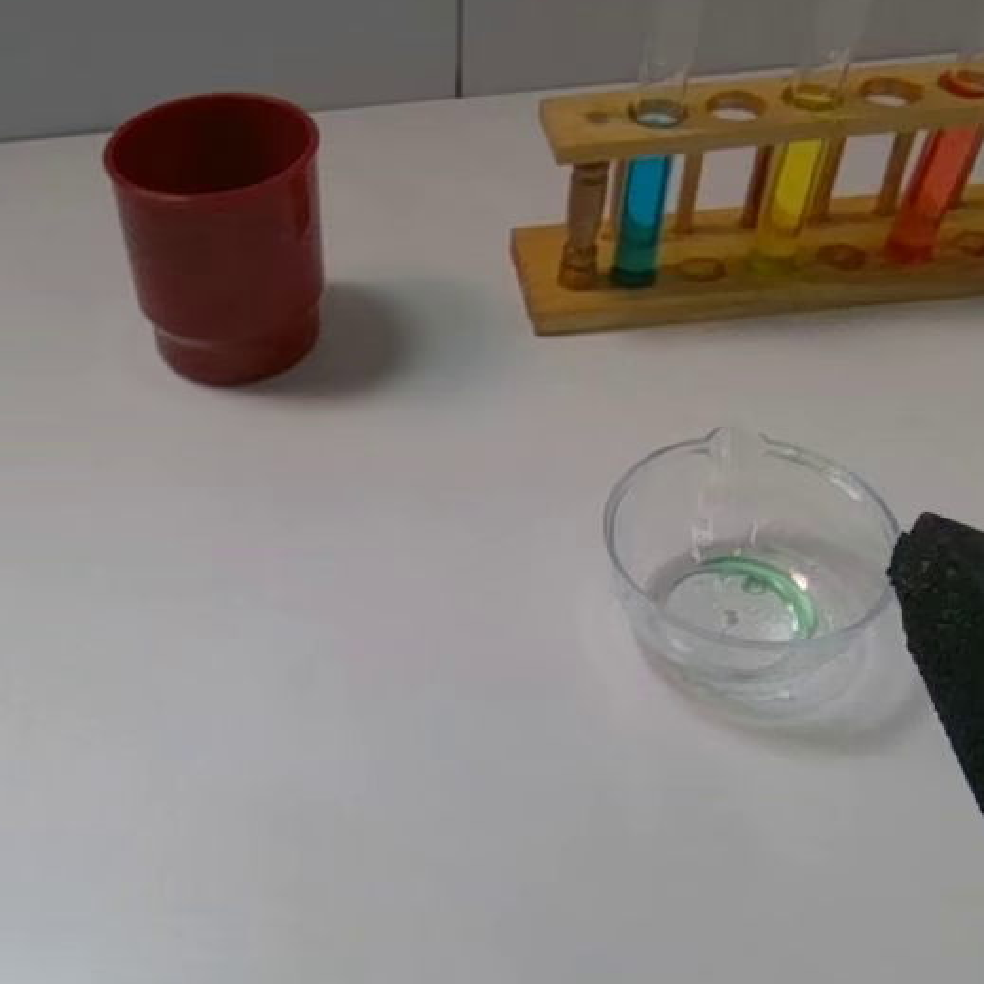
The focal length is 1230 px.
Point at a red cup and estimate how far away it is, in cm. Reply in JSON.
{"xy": [211, 160], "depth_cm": 50.2}
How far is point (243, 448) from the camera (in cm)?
47.4
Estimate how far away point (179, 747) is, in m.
0.39
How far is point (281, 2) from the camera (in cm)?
62.1
